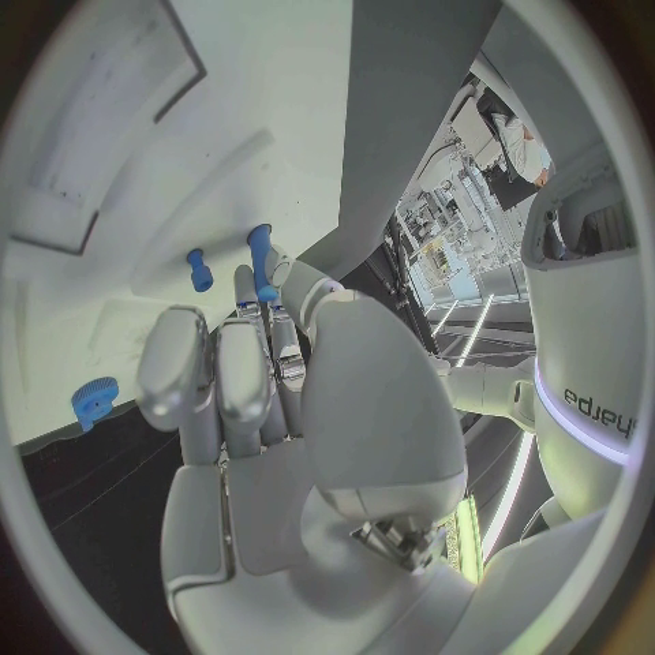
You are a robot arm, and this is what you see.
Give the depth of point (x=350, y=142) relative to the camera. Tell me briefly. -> Approximately 0.113 m.
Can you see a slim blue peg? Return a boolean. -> true
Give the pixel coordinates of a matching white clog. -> I can't answer that: there isn't a matching white clog in the photo.
